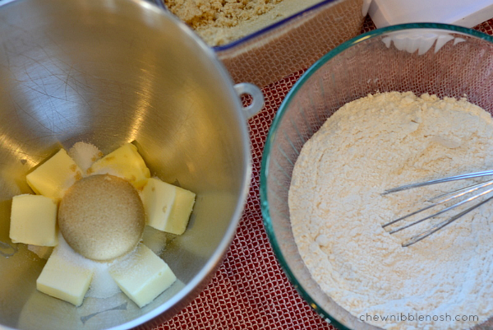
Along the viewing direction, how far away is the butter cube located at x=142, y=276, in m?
0.460
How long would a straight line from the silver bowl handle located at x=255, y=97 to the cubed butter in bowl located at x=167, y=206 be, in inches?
3.8
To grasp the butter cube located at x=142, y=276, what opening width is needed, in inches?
1.4
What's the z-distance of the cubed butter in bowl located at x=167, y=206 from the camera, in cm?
47.1
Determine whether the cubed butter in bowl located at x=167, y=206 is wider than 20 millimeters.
Yes
